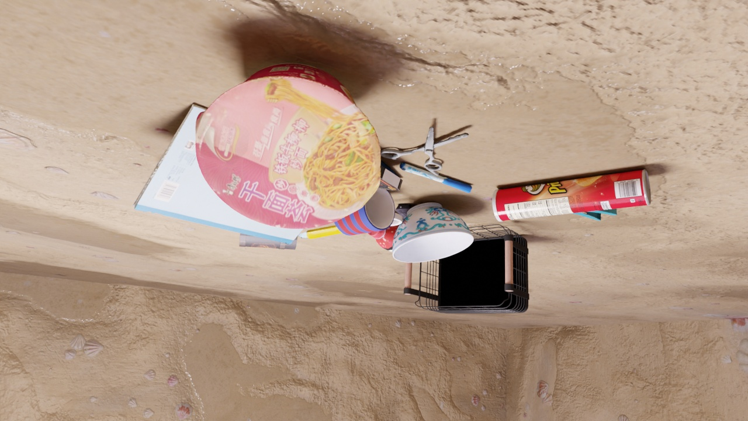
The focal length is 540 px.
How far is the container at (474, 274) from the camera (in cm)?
111.7
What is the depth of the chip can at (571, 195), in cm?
79.4
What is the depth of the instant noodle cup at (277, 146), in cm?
54.8
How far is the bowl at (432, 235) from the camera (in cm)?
95.2
